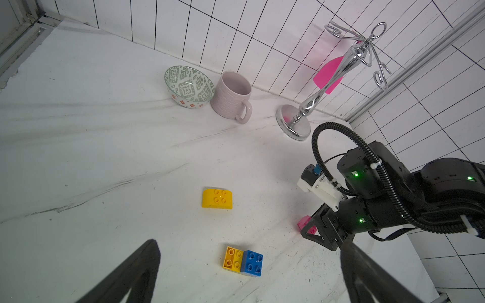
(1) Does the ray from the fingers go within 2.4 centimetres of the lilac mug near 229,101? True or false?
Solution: false
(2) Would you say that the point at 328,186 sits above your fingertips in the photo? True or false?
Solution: True.
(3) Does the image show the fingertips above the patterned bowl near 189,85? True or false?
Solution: False.
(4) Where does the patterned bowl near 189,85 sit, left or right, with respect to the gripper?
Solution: Pretty sure it's left.
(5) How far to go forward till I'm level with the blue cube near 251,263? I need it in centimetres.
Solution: About 12.1 centimetres, forward only.
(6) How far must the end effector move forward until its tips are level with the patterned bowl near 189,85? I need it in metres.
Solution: Approximately 0.407 metres.
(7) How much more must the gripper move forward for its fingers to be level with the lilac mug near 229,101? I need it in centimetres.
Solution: About 39.0 centimetres.
